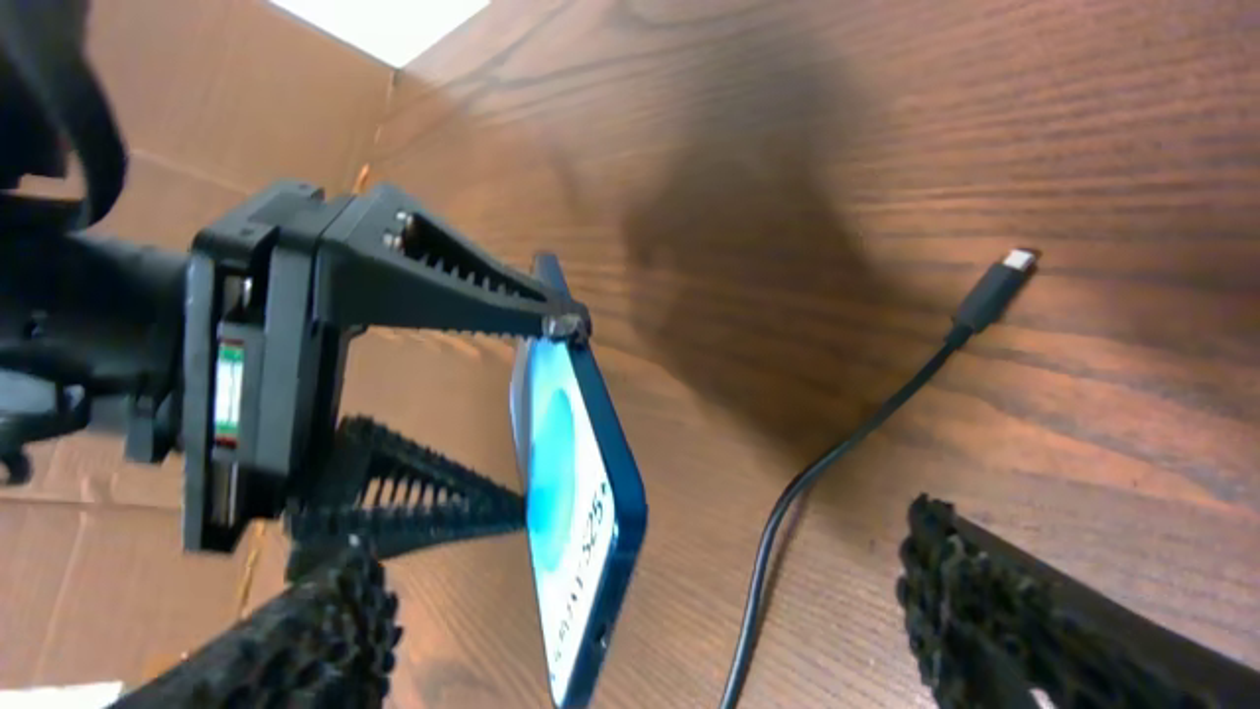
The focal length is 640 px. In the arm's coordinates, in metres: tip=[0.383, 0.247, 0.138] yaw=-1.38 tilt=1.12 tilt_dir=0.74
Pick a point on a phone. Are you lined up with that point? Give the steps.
Phone: at (587, 501)
Where the gripper would land if lowered straight down: (997, 622)
Error right in the picture ≈ -0.031 m
Error up in the picture ≈ 0.020 m
Picture right, in the arm's axes = (cos(yaw), sin(yaw)) = (cos(-1.38), sin(-1.38)) = (0.190, -0.982)
Picture up, in the arm's axes = (-sin(yaw), cos(yaw)) = (0.982, 0.190)
Move = error right * picture right + error up * picture up = -0.031 * (0.190, -0.982) + 0.020 * (0.982, 0.190) = (0.014, 0.034) m
Goal = tip + move = (0.383, 0.247) + (0.014, 0.034) = (0.397, 0.281) m
Distance to move = sqrt(0.014^2 + 0.034^2) = 0.037 m
Lined up (within 0.02 m)? 0.037 >= 0.02, so no
